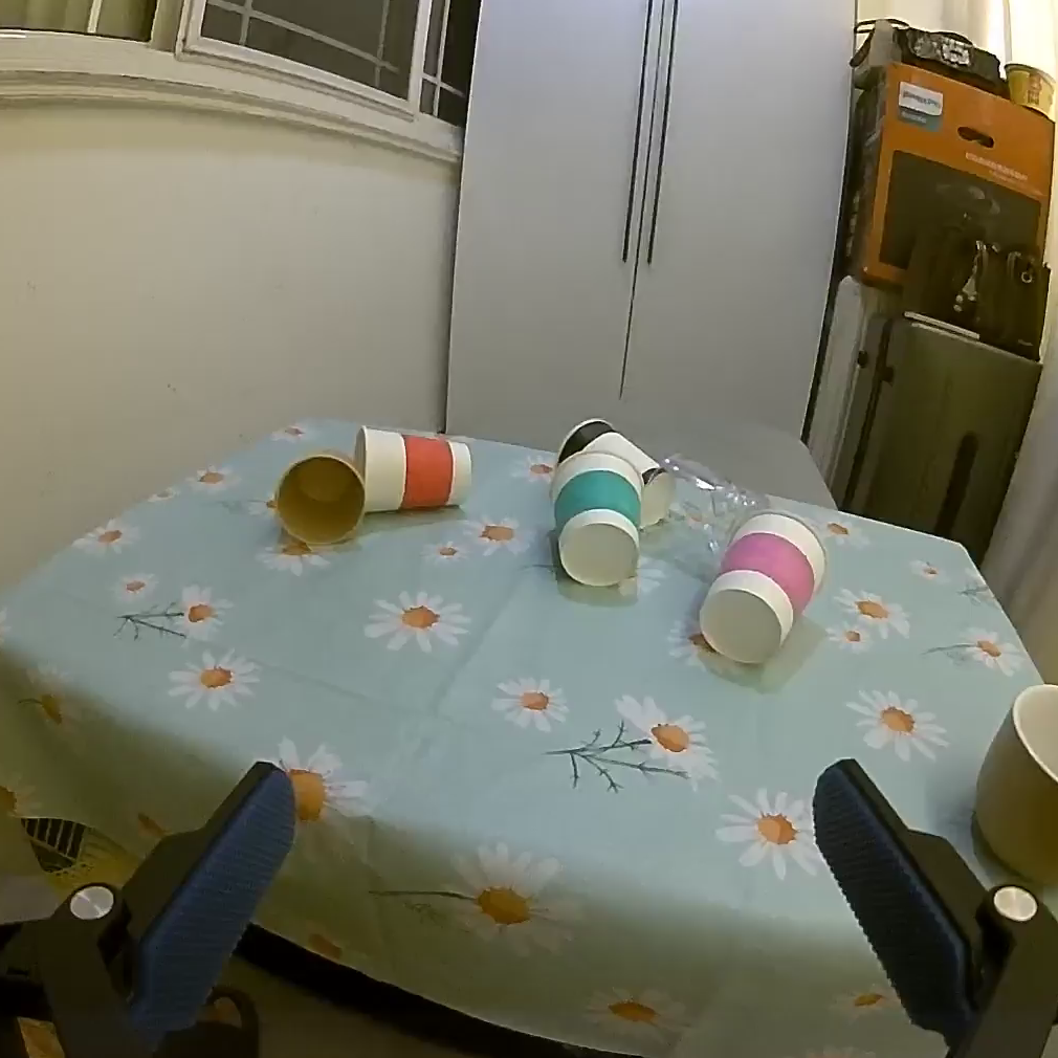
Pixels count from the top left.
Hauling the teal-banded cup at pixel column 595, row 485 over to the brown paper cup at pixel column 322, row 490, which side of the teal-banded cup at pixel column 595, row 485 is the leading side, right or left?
left
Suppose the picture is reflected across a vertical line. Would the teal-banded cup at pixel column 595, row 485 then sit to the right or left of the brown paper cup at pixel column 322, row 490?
left
